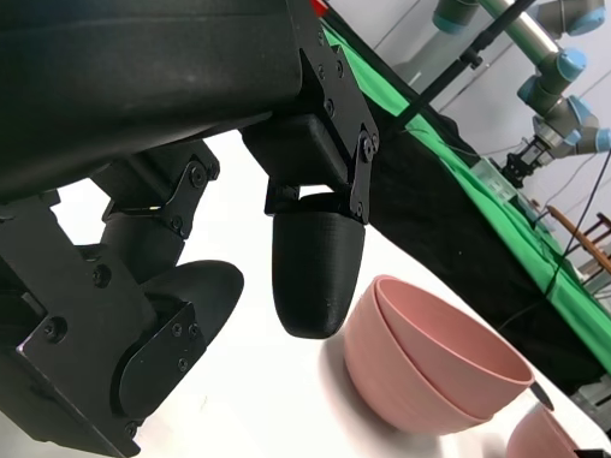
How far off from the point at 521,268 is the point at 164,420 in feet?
3.069

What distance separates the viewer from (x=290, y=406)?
0.877ft

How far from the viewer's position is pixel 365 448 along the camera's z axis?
288 millimetres

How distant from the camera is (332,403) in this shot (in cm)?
29.8

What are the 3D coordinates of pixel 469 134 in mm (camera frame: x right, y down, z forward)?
(731, -424, 2105)

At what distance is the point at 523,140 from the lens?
1362 millimetres

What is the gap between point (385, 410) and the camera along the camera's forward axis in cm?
29.9

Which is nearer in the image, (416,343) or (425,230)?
(416,343)

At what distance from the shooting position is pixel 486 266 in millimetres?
998

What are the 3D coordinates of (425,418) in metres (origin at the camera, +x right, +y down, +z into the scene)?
(0.073, 0.115, 0.289)

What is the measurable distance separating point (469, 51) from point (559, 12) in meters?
0.991

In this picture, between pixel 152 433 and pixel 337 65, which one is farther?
pixel 152 433

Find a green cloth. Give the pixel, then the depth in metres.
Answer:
[504, 221], 0.991 metres

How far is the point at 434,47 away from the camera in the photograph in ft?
6.062

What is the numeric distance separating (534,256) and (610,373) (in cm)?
32.4

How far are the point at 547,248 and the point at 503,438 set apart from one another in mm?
891

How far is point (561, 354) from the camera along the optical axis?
1037mm

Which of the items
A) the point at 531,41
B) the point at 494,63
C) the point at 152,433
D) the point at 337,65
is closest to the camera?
the point at 337,65
